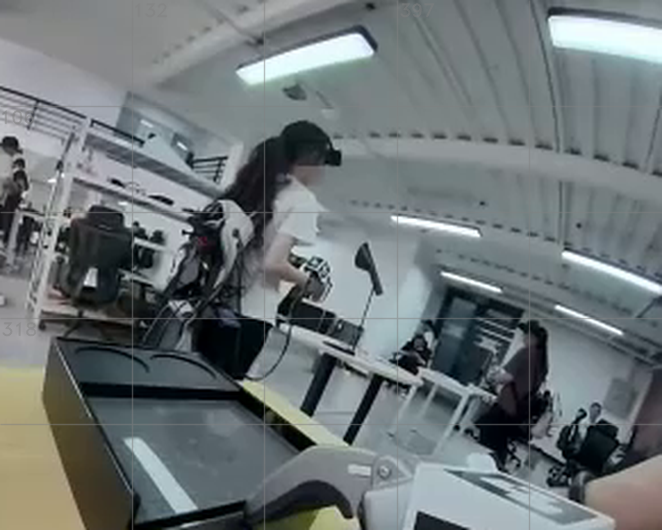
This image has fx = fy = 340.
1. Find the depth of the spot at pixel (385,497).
The spot at pixel (385,497) sits about 15.9 centimeters away.
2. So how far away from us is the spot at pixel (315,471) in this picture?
19.4 centimeters or so.
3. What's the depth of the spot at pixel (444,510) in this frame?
14.4 centimeters from the camera.
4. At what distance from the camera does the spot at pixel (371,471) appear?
I'd estimate 18.1 centimeters.
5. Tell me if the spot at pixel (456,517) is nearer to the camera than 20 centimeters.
yep
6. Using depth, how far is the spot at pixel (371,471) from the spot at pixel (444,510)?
I get 4.9 centimeters.
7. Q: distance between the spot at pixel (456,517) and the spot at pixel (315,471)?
My estimate is 9.1 centimeters.
